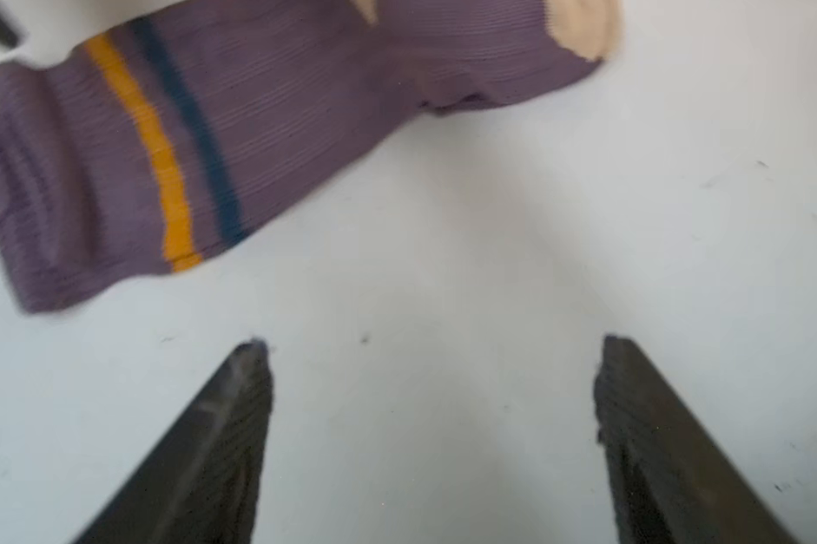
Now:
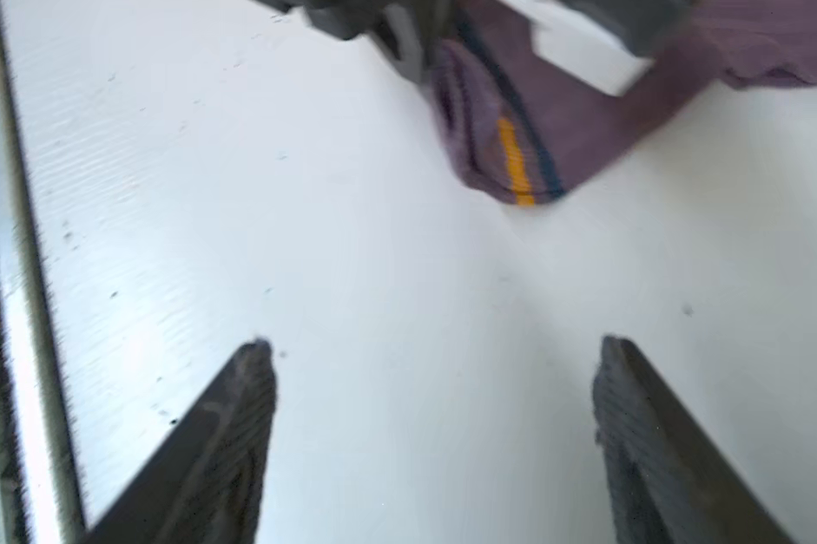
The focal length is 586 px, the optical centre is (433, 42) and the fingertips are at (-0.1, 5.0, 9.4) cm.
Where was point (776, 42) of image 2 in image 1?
[470, 69]
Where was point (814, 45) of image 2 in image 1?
[502, 69]
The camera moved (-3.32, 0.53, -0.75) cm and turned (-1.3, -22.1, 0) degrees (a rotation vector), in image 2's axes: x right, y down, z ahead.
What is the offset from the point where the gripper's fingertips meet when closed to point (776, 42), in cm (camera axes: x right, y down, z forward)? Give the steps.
In image 1: (470, 69)
Lens distortion: small
Corrected for the turn = (470, 69) rotated by (1.3, 22.1, 0) degrees = (715, 58)
Parallax in x = 715 - 776 = -61 px
Pixels from centre = 715 - 433 = 282 px
Depth = (focal length * move right - pixels from centre * move ahead) / parallax = (586 * (-3.32) - 282 * (-0.75)) / (-61) = (-1945.52 - (-211.5)) / (-61) = -1734.02 / (-61) = 28.4 cm
Right of the camera = (x - centre x) * depth / focal length = (776 - 433) * 28.4 / 586 = 16.6 cm
Down from the camera = (y - centre y) * depth / focal length = (42 - 42) * 28.4 / 586 = 0.0 cm
From the fingertips = (right, down, depth) - fingertips = (16.6, 0.0, 28.4) - (-0.1, 5.0, 9.4) = (16.7, -5.0, 19.0) cm
Is that point where the fingertips would close? no
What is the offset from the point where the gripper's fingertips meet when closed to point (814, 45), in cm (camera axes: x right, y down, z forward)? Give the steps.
In image 1: (502, 69)
Lens distortion: small
Corrected for the turn = (502, 69) rotated by (1.3, 22.1, 0) degrees = (755, 58)
Parallax in x = 755 - 814 = -59 px
Pixels from centre = 755 - 433 = 322 px
Depth = (focal length * move right - pixels from centre * move ahead) / parallax = (586 * (-3.32) - 322 * (-0.75)) / (-59) = (-1945.52 - (-241.5)) / (-59) = -1704.02 / (-59) = 28.9 cm
Right of the camera = (x - centre x) * depth / focal length = (814 - 433) * 28.9 / 586 = 18.8 cm
Down from the camera = (y - centre y) * depth / focal length = (45 - 42) * 28.9 / 586 = 0.1 cm
From the fingertips = (right, down, depth) - fingertips = (18.8, 0.1, 28.9) - (-0.1, 5.0, 9.4) = (18.9, -4.9, 19.5) cm
Is that point where the fingertips would close? no
